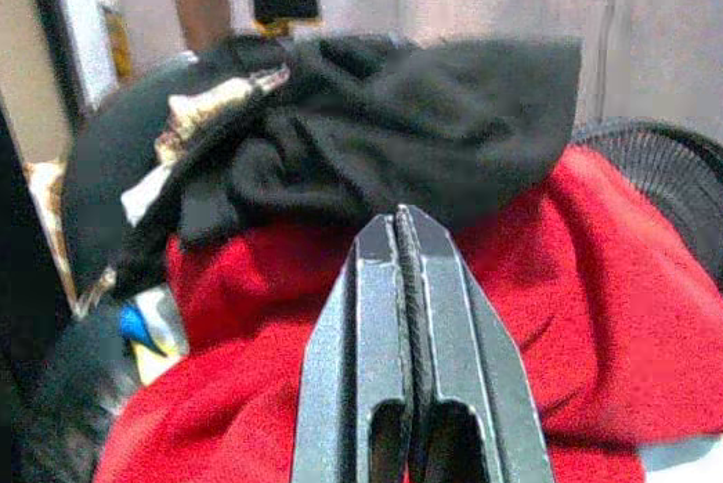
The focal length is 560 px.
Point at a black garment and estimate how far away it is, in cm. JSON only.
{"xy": [380, 125], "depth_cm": 18.9}
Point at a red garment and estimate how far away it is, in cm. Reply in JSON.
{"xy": [622, 330], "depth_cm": 18.2}
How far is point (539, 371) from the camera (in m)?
0.180
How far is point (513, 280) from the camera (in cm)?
18.8
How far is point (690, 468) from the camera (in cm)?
18.8
